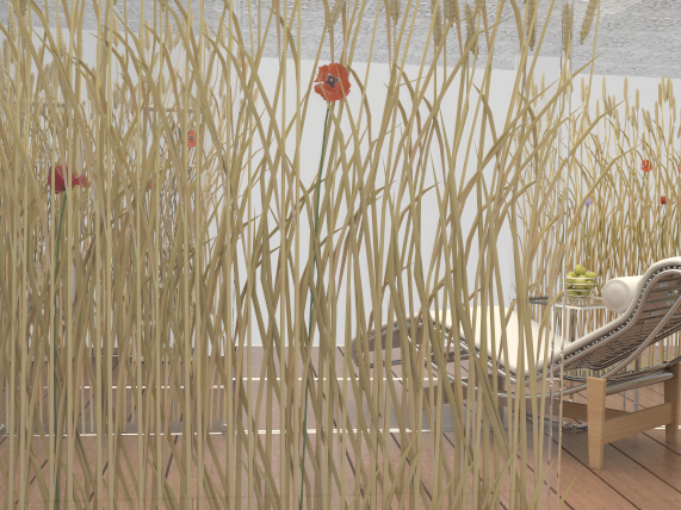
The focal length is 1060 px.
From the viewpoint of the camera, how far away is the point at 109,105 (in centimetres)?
188

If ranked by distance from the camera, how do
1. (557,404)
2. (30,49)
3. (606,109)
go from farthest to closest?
(606,109) → (557,404) → (30,49)

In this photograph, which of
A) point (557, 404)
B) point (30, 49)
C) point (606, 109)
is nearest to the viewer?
point (30, 49)

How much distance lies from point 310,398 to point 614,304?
2.24m

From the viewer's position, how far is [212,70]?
1.89 meters

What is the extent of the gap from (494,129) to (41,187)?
2.67ft

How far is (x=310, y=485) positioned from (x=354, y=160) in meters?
0.60

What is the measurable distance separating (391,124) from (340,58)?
0.15 metres

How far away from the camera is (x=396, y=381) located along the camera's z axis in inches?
77.1

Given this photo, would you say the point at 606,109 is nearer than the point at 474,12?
No

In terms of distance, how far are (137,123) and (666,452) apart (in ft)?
9.96

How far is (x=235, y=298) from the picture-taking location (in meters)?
1.92

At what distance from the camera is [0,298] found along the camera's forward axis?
1.89 metres

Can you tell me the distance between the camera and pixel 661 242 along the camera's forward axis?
5870mm

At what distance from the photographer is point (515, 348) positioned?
198 cm

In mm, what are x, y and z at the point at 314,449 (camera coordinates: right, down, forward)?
(-46, 352, 1952)

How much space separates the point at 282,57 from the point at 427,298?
0.51 meters

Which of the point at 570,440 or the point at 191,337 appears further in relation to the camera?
the point at 570,440

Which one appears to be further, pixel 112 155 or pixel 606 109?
pixel 606 109

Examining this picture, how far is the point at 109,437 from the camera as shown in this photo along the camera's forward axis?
1.92 meters

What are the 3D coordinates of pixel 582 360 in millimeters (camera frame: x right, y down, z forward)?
(981, 429, 4250)

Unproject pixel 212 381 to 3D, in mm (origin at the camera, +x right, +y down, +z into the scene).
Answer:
(-225, 225, 1928)

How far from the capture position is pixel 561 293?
6.48 ft
